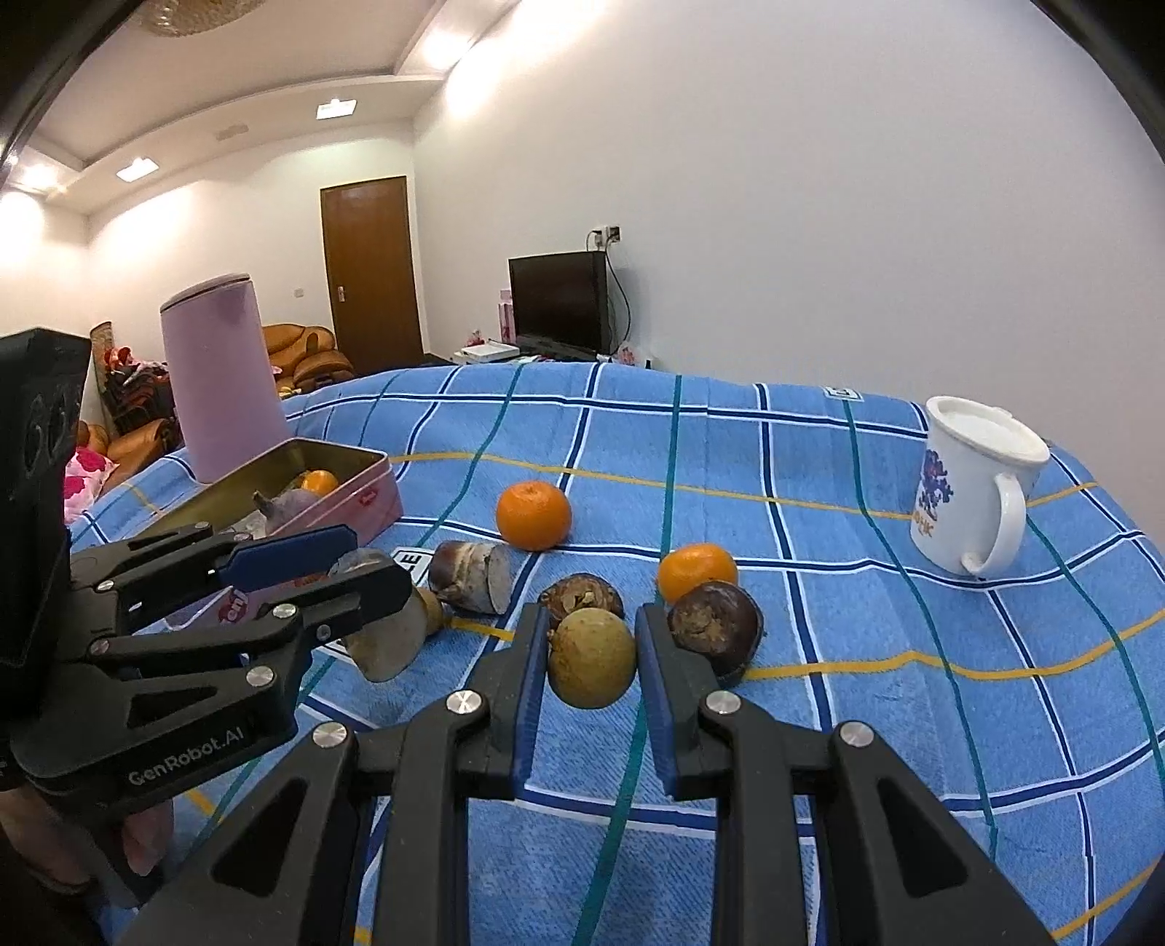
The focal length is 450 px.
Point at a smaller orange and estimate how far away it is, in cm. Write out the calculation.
Location: (689, 566)
Opposite edges: (657, 581), (733, 558)
Size in the image = sqrt((733 - 657)^2 + (581 - 558)^2) = 79 px
Real size ≈ 3.9 cm
Distance from the camera = focal length * real size / size in the image = 450 * 3.9 / 79 = 22.2 cm
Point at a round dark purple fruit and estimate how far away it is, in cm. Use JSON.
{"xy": [718, 622], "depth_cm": 17.8}
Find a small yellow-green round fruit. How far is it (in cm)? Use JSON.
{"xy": [592, 645], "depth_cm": 10.8}
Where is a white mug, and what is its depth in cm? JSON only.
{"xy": [968, 487], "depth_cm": 19.5}
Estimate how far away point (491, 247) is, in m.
2.504
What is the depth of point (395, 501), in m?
0.307
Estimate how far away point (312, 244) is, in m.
3.075
